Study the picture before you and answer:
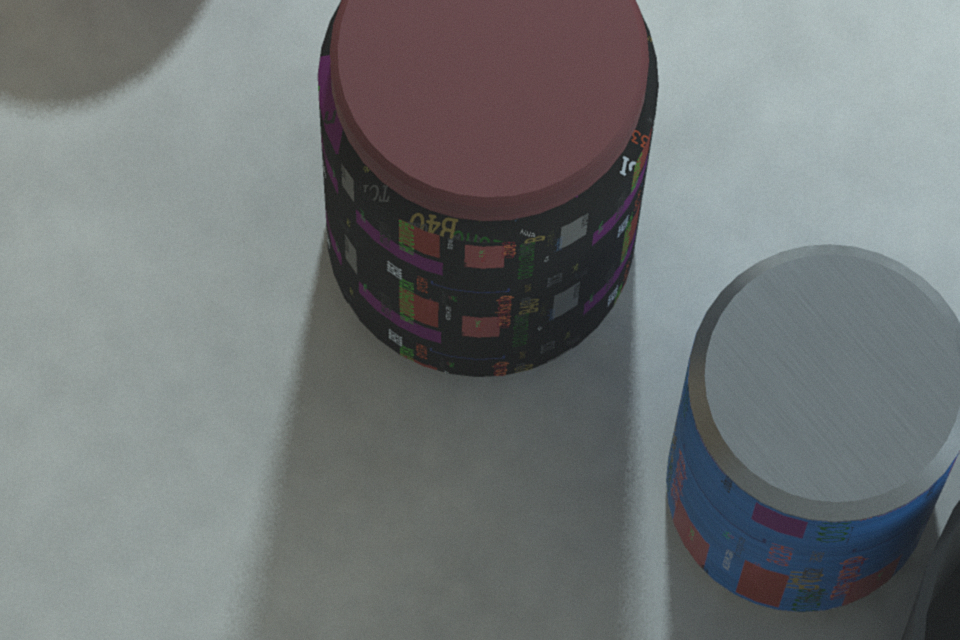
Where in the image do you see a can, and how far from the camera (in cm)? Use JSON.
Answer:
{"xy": [815, 427], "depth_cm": 112.8}

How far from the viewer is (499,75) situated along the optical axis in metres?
1.114

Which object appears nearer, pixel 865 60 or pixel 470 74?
pixel 470 74

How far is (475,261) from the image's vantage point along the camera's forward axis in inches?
44.78

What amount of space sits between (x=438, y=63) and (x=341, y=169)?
0.133 ft

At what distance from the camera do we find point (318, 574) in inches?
48.35

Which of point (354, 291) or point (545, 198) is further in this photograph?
point (354, 291)

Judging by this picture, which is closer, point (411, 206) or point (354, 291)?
point (411, 206)

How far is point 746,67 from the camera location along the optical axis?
1273 millimetres

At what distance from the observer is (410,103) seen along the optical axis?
3.646 feet

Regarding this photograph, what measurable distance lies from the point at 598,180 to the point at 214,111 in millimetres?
181

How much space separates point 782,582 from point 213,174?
0.205m

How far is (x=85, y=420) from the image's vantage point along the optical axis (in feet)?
4.068

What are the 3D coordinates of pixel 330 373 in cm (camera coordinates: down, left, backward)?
(1.5, 4.2, -124.5)

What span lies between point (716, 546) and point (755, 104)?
0.146 m

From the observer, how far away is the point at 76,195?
1.259m

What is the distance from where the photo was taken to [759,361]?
113.3 cm

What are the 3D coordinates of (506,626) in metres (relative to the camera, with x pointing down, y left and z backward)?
(0.085, -0.007, -1.224)
